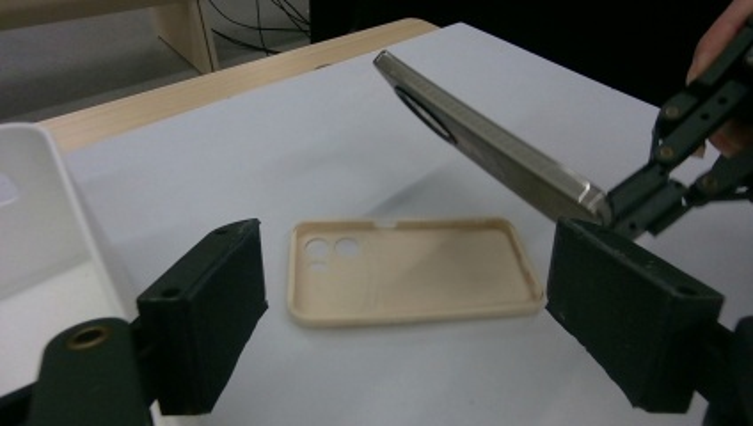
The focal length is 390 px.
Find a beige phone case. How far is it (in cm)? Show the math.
Location: (404, 270)
Endpoints: (289, 273), (531, 270)
Size in the image = √((531 - 289)² + (273 - 270)²) = 242 px
Real size ≈ 16.9 cm
Depth = focal length · real size / size in the image = 390 · 16.9 / 242 = 27.2 cm
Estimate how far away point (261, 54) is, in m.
1.869
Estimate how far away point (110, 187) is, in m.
0.300
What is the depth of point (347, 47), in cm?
55.4
